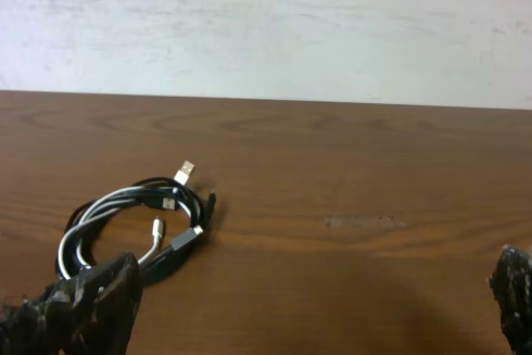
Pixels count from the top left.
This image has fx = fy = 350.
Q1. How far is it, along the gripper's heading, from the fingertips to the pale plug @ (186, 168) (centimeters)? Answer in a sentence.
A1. The forward offset of the pale plug @ (186, 168) from the gripper's fingertips along the gripper's axis is 26.9 centimeters.

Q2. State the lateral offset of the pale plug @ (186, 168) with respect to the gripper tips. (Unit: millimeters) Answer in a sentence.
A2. To line the gripper up with the pale plug @ (186, 168), it needs to move 136 millimeters to the left.

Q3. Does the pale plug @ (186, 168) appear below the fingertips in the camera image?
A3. No.

